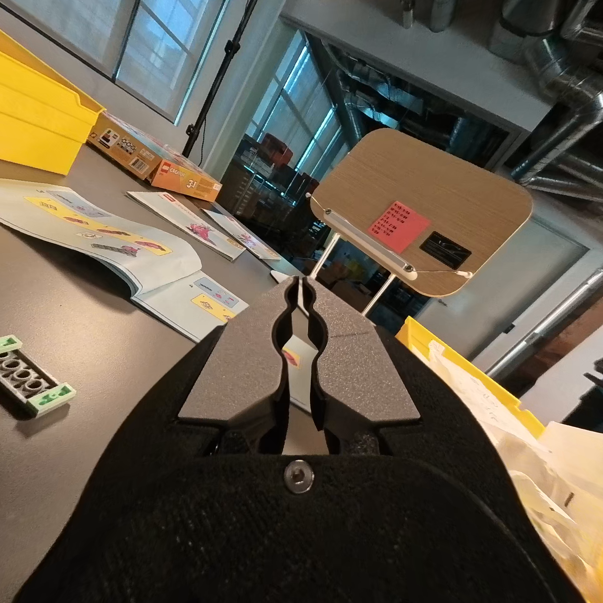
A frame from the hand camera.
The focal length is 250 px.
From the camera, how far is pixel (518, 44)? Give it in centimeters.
around 201.3 centimeters
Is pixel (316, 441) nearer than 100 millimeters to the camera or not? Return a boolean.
false
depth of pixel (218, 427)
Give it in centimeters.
around 6.3 centimeters
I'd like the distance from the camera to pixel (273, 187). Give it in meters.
around 4.247 meters
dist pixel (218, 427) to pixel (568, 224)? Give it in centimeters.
around 455.9 centimeters
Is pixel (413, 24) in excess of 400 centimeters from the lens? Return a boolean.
false
